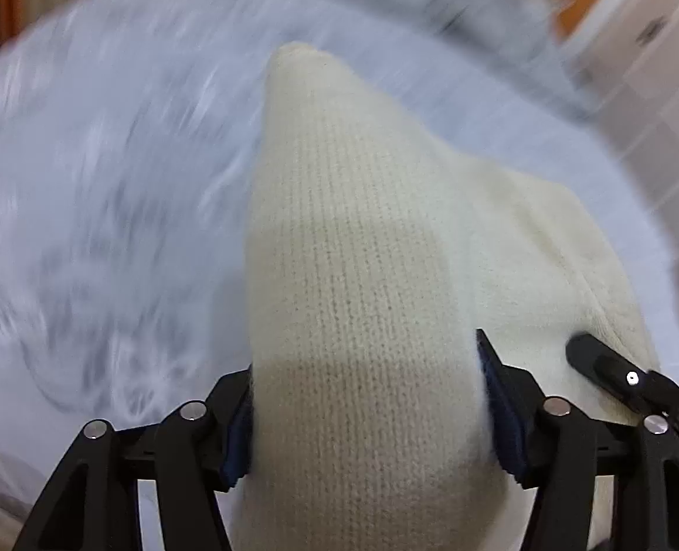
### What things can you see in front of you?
I can see a cream knitted item, a pale patterned cover under it, a tiled surface in the background and black gripper fingers.

### When you look at this photo, can you tell me which of the two, the bed cover at (81, 215) or the cream knitted garment at (350, 215), is positioned farther away from the camera that took it?
The bed cover.

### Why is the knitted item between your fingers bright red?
It isn't red; it's cream.

### Can you estimate how far the spot at (302, 296) is from the spot at (155, 441)?
Roughly 53 millimetres.

### I want to know how far the cream knitted garment at (350, 215) is from the bed cover at (81, 215).
Roughly 253 millimetres.

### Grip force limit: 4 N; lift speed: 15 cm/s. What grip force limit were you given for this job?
The grip force limit is 4 N.

### Tell me how much more distant the spot at (124, 67) is than the spot at (155, 441).
Roughly 265 millimetres.

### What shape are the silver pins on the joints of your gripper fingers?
Round

